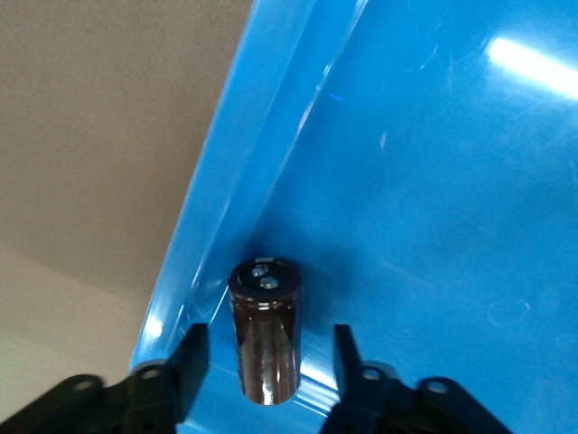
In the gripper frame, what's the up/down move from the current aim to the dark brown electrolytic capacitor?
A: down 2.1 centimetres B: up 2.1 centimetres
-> B
